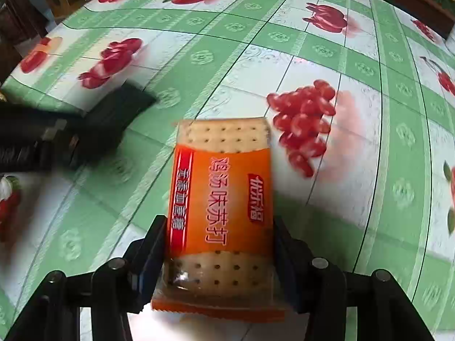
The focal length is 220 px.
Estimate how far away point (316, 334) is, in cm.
4.2
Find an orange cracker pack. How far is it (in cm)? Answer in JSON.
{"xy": [219, 272], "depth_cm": 9.3}
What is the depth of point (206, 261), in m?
0.10
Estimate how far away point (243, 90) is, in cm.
17.0
